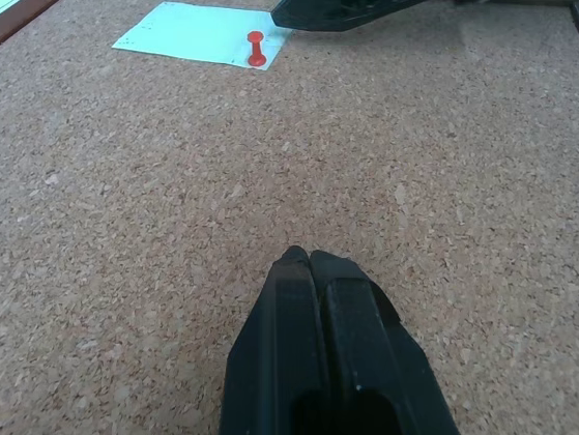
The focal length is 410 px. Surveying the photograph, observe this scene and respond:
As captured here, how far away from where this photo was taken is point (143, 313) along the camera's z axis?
99 mm

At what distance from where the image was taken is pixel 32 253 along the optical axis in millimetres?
111

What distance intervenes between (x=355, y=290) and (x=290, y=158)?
66 mm

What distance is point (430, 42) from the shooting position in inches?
7.23

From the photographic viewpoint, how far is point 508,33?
0.617ft

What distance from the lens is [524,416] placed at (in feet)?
0.277

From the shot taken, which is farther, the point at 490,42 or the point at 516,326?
the point at 490,42

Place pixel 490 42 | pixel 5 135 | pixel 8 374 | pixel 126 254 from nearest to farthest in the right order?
pixel 8 374
pixel 126 254
pixel 5 135
pixel 490 42

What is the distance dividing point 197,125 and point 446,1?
0.489ft

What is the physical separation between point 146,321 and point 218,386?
0.081 ft

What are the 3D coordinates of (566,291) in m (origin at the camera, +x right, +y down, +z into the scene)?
(0.069, 0.019, 0.103)

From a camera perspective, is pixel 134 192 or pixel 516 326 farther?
pixel 134 192

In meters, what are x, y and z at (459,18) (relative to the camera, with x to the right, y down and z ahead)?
(0.080, -0.095, 0.198)

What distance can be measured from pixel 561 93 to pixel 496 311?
10.5 cm

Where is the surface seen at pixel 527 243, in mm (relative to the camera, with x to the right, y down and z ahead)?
(65, 7, 113)

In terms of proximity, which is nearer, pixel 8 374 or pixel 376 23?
pixel 8 374

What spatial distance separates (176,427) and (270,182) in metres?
0.073

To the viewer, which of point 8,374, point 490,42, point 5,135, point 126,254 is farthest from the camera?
point 490,42

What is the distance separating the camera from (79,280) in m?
0.106

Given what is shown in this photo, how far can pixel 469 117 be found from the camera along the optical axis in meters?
0.149

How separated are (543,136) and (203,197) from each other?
116mm

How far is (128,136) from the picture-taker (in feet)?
0.471

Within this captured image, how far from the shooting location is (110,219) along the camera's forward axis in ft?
0.390
